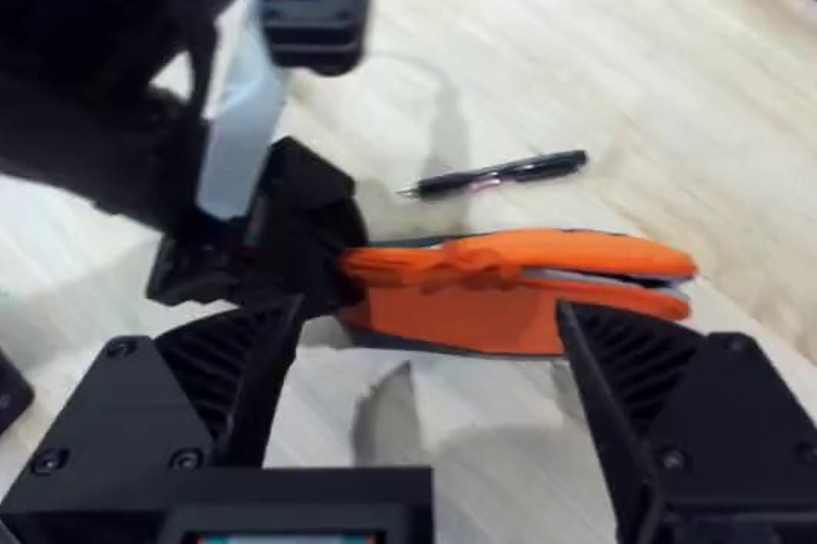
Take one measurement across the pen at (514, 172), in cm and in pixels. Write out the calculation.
True size ~ 14.1 cm
Endpoints: (399, 193), (586, 159)
Size in pixels = sqrt((586 - 399)**2 + (193 - 159)**2) = 190 px
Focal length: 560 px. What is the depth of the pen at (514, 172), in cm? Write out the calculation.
Distance from the camera = focal length * true size / size in pixels = 560 * 14.1 / 190 = 41.6 cm
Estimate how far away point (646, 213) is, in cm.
41.1
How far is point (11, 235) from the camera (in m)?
0.438
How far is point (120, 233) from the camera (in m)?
0.432
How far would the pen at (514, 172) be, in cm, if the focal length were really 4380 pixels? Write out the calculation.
Distance from the camera = focal length * true size / size in pixels = 4380 * 14.1 / 190 = 325.0 cm
